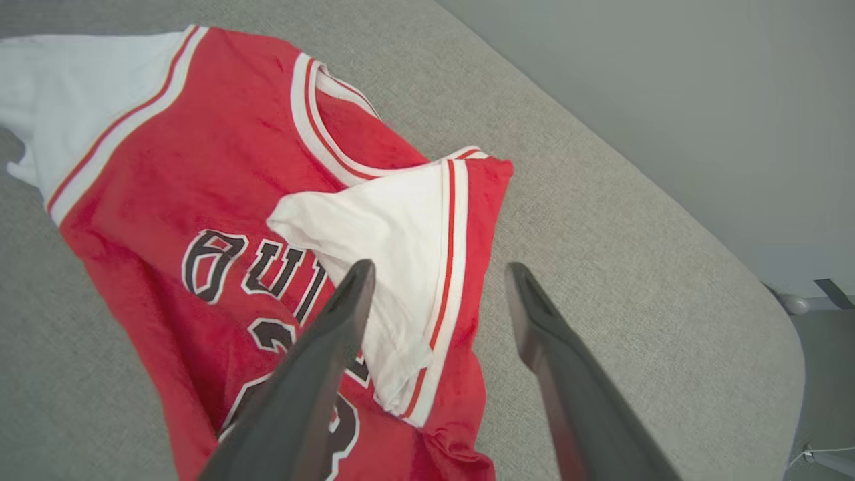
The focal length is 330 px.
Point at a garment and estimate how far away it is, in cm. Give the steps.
Position in the image: (182, 127)
Opposite edges: (75, 252), (489, 252)
Size in the image = 489 - 75 = 414 px
True size: about 24.1 cm
Distance = focal length * true size / size in the image = 330 * 24.1 / 414 = 19.2 cm
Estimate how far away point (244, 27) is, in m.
0.234
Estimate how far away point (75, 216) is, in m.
0.176
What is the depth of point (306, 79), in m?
0.216
